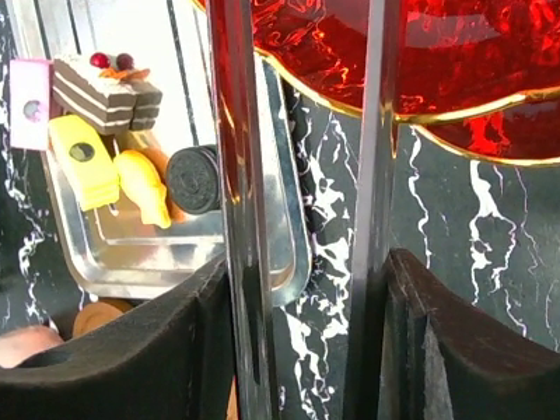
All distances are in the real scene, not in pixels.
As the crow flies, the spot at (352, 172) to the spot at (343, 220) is 3.0 cm.
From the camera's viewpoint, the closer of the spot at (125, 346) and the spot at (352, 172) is the spot at (125, 346).
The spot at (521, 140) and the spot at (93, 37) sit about 33.1 cm from each other.
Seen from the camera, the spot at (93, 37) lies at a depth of 42.7 cm.
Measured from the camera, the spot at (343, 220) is 32.8 cm away.
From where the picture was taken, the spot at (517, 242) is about 26.8 cm away.
